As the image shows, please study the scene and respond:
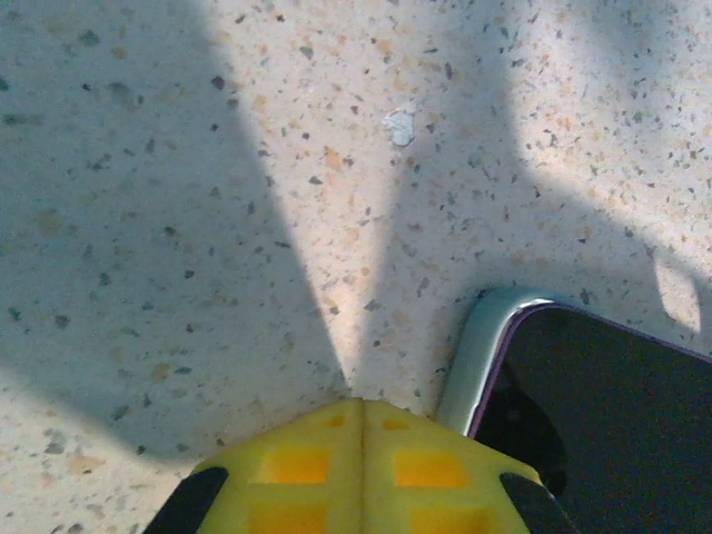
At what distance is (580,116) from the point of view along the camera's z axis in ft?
0.40

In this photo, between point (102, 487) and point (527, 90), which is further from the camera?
point (527, 90)

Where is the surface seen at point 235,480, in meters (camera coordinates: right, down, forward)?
(-0.017, 0.031, 0.062)

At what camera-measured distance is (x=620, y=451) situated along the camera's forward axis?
0.12 meters

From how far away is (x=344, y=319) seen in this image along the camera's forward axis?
0.09 meters

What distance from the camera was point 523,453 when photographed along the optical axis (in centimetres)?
10.3

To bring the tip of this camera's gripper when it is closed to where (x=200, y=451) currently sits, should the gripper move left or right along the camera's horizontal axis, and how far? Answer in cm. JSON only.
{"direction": "left", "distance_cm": 3.1}

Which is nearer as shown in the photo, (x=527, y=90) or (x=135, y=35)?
(x=135, y=35)

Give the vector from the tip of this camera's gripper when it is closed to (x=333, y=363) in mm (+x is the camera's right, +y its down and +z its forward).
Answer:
(-6, -13, 0)

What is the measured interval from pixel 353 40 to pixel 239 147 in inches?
1.38

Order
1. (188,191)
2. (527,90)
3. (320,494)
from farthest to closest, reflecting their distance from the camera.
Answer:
1. (527,90)
2. (188,191)
3. (320,494)

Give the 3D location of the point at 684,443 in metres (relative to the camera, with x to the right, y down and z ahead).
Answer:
(0.103, 0.055, 0.134)

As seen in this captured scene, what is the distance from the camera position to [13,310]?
0.07 m

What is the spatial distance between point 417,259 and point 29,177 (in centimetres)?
7.6

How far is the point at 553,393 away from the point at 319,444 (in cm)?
6.4

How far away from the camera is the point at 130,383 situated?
7.8 centimetres

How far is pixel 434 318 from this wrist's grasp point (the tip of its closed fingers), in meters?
0.03

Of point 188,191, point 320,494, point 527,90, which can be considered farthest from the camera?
point 527,90

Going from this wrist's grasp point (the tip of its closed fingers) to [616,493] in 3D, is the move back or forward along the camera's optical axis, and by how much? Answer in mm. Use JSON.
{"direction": "forward", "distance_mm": 29}

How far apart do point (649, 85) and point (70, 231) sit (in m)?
0.16

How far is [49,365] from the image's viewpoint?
73mm

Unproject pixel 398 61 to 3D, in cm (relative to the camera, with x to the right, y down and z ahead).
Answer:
(1.0, -4.6, 9.8)

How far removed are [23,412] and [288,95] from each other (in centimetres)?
7.4

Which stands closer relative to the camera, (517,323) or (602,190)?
(517,323)

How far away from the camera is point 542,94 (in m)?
0.12

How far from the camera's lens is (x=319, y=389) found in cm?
9.2
